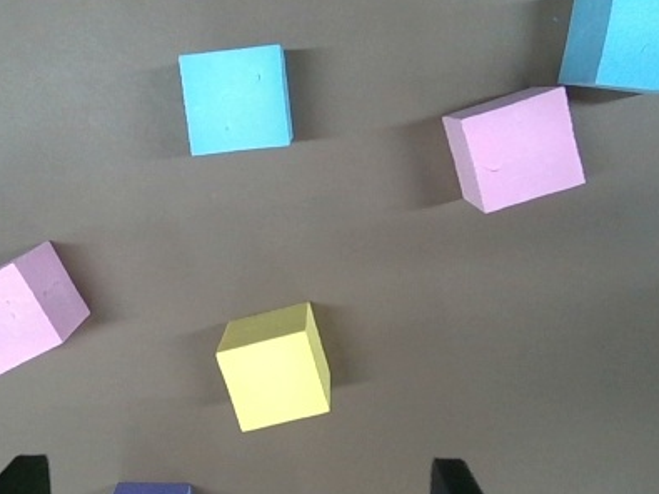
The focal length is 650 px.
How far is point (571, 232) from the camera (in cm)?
45.4
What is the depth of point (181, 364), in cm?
49.5
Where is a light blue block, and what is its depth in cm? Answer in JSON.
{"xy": [639, 34], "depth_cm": 36.4}
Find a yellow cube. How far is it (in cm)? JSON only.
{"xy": [269, 356], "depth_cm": 42.4}
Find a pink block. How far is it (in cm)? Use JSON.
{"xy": [20, 311], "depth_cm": 42.8}
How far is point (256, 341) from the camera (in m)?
0.427
